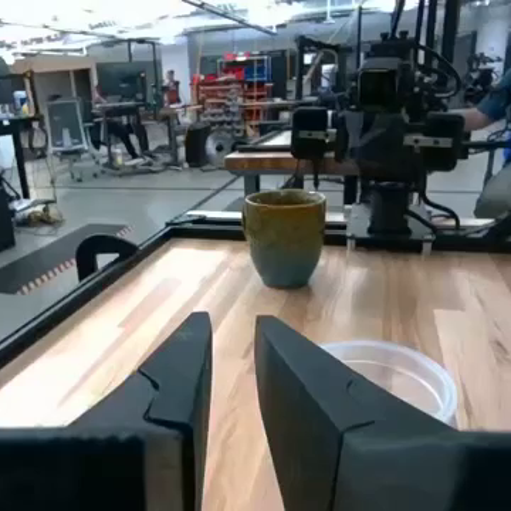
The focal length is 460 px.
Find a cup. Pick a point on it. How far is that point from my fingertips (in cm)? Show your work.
Where the fingertips would meet: pixel (239, 339), depth ≈ 11.0 cm
Cup: pixel (283, 212), depth ≈ 63.0 cm
Ahead = object depth - fingertip depth = 63.0 - 11.0 = 52.0 cm
Right of the fingertips ≈ 10.9 cm
Down from the fingertips ≈ -8.3 cm
Distance = sqrt(ahead^2 + right^2 + down^2) = sqrt(52.0^2 + 10.9^2 + (-8.3)^2) = 53.8 cm
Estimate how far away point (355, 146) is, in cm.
58.2
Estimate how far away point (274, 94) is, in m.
5.618
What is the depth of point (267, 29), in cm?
561.6
